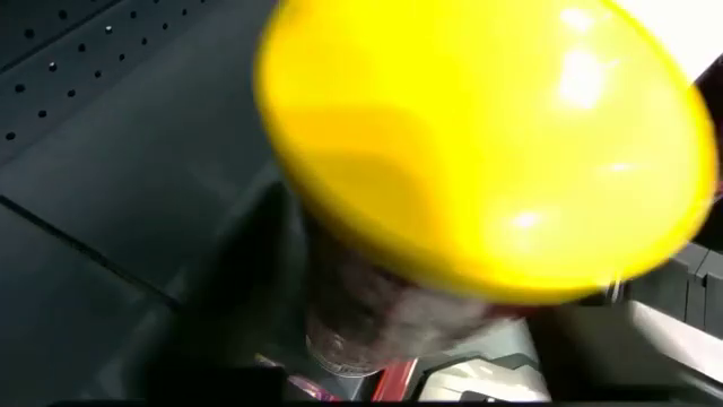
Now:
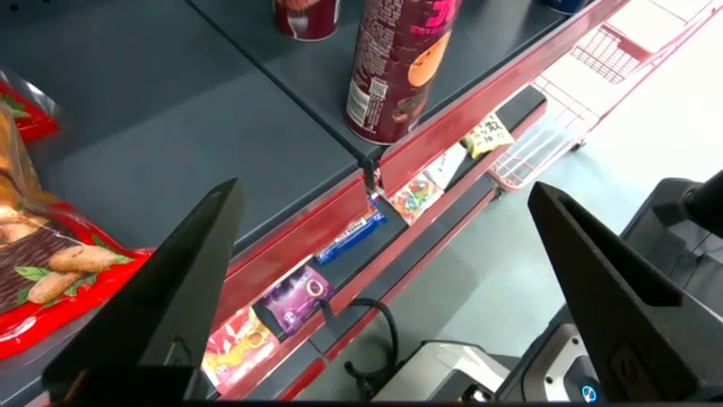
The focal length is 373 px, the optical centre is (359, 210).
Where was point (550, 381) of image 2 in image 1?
out of view
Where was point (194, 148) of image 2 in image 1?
out of view
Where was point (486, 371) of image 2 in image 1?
[494, 380]
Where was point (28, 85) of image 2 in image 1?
out of view
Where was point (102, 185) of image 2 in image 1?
out of view
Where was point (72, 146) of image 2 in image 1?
out of view
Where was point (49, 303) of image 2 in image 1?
out of view
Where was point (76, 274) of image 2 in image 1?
out of view
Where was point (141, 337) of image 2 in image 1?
on the gripper
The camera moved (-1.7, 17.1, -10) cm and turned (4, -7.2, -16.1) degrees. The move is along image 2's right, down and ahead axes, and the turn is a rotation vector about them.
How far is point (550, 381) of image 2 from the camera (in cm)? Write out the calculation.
Match in image 1: out of view, so can't triangulate
Depth ≈ 38.6 cm
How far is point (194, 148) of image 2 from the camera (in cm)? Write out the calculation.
Match in image 1: out of view, so can't triangulate
Depth ≈ 28.5 cm
